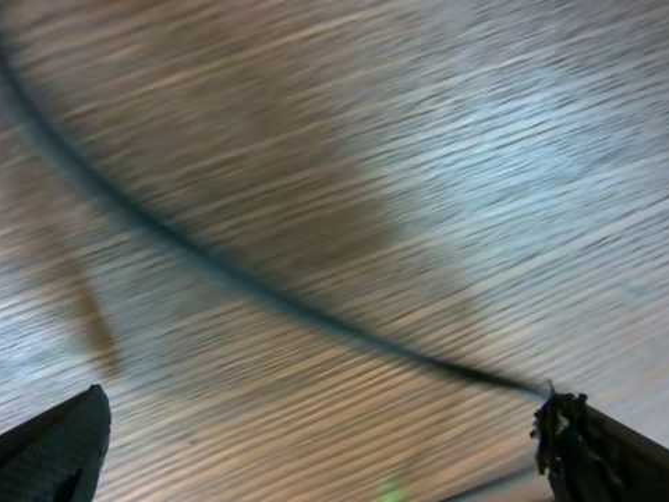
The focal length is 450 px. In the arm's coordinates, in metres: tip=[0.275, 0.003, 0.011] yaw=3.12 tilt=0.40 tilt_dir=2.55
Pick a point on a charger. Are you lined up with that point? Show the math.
Charger: at (234, 272)
Where the gripper would land: (293, 330)
Offset right in the picture: about -0.011 m
Offset up in the picture: about 0.022 m
Picture right, in the arm's axes = (cos(yaw), sin(yaw)) = (cos(3.12), sin(3.12)) = (-1.000, 0.022)
Picture up, in the arm's axes = (-sin(yaw), cos(yaw)) = (-0.022, -1.000)
Move = offset right * picture right + offset up * picture up = -0.011 * (-1.000, 0.022) + 0.022 * (-0.022, -1.000) = (0.011, -0.022) m
Goal = tip + move = (0.275, 0.003) + (0.011, -0.022) = (0.286, -0.019) m
Length of the move = sqrt(0.011^2 + (-0.022)^2) = 0.025 m
Lined up (within 0.02 m)? 0.025 >= 0.02, so no
